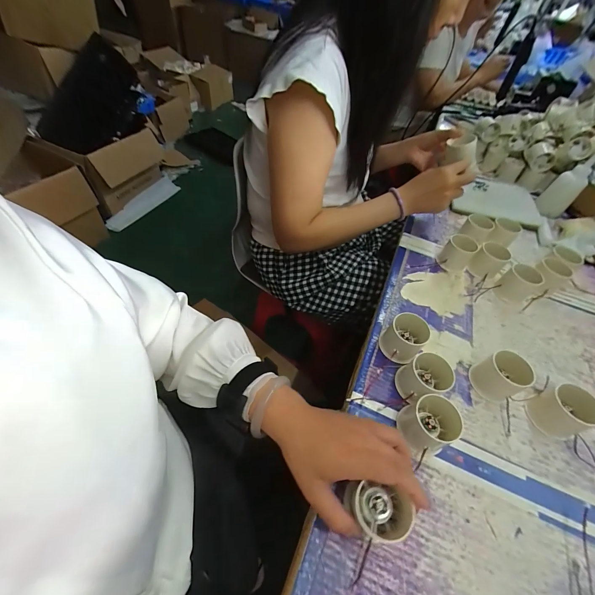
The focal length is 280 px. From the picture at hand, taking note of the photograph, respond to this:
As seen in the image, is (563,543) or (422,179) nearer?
(563,543)

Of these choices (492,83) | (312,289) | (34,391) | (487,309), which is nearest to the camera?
(34,391)

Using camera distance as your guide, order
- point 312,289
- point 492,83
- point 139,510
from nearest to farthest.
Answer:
point 139,510 → point 312,289 → point 492,83

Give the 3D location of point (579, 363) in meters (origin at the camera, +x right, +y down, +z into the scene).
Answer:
(0.432, 0.101, 0.433)

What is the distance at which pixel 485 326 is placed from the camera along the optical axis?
459 mm

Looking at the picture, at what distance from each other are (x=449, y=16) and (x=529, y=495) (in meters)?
0.623

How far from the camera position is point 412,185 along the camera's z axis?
0.541m

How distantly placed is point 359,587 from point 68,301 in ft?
1.088

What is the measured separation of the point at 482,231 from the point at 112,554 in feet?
2.238

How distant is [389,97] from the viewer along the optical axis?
17.79 inches

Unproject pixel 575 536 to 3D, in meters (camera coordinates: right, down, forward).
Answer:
(0.282, 0.243, 0.288)

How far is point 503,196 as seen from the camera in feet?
2.304

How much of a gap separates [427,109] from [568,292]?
107.4 centimetres

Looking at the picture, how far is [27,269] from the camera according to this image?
161 millimetres

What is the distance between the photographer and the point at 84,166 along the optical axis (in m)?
1.255

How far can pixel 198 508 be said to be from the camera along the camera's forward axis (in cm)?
29.9

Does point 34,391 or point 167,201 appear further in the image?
point 167,201

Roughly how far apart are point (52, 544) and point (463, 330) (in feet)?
1.636

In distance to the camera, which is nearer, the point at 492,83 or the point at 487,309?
the point at 487,309

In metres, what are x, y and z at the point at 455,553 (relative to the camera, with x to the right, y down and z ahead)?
(0.152, 0.247, 0.273)

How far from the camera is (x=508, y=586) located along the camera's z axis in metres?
0.263

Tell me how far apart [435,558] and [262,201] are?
0.586 metres

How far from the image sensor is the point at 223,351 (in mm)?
318
